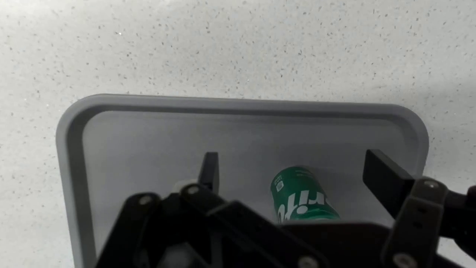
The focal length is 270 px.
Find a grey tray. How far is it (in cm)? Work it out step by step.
Position in the image: (134, 140)
Edges: (63, 185), (427, 134)
Span in pixels = √((427 - 63)² + (185 - 134)²) = 368 px
Real span ≈ 41.7 cm
Depth = focal length × real span / span in pixels = 270 × 41.7 / 368 = 30.6 cm
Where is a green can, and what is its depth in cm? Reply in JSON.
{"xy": [299, 198], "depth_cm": 26.1}
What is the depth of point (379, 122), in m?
0.319
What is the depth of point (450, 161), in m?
0.342
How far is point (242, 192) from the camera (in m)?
0.335
